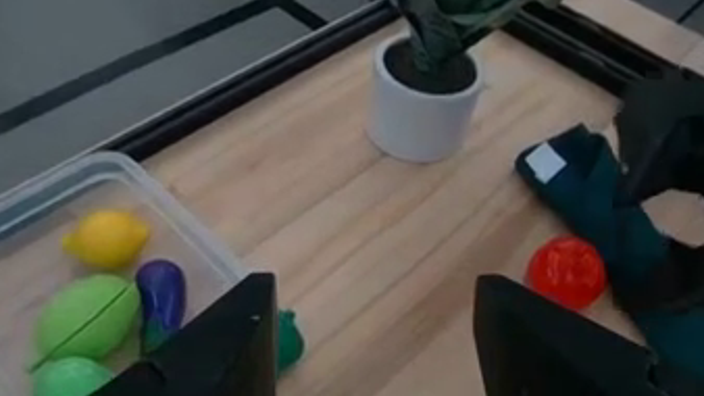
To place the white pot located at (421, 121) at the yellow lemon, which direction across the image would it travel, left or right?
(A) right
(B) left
(B)
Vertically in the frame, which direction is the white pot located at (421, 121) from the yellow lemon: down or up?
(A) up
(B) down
(A)
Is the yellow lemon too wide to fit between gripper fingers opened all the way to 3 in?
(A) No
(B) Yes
(A)
